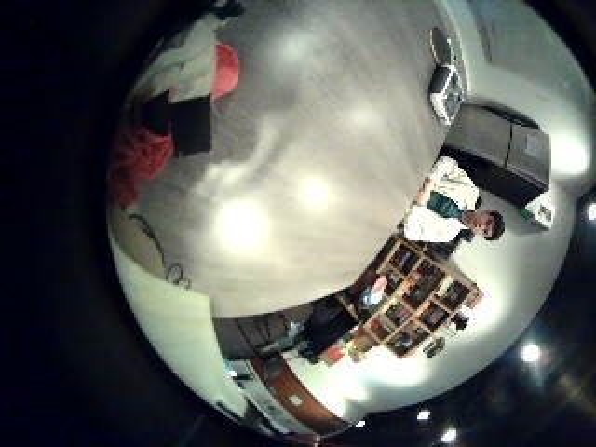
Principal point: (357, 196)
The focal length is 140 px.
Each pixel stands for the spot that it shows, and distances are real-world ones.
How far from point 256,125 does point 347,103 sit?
5.15 inches

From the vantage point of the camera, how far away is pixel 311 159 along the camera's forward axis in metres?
0.191

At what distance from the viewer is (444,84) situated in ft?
0.862

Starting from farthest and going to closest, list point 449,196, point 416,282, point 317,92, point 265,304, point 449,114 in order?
point 416,282 > point 449,196 > point 449,114 > point 265,304 > point 317,92

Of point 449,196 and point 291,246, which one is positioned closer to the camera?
point 291,246

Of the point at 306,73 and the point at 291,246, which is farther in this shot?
the point at 291,246

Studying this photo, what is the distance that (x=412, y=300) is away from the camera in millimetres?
1595

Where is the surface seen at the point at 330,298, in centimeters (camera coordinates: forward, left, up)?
(180.5, 41.3, -154.7)

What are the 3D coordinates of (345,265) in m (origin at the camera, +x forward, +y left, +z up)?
(0.384, 0.036, -0.201)

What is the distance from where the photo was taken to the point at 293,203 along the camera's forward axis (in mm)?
200

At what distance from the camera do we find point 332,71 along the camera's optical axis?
147mm

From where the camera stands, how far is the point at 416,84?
10.19 inches

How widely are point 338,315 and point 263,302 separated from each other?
2401mm

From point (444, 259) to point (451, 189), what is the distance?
1.335 meters

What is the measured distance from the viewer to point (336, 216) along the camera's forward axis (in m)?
0.275

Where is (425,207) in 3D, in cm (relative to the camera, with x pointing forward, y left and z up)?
(77.4, -39.9, -6.3)

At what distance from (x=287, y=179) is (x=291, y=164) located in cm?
2.1

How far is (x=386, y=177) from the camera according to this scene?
331 millimetres

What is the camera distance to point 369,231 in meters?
0.390

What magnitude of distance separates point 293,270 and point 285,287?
60 mm

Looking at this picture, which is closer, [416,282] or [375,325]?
[416,282]

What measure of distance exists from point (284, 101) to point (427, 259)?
190.3cm

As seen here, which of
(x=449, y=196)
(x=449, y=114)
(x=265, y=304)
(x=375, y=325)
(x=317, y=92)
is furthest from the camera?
(x=375, y=325)
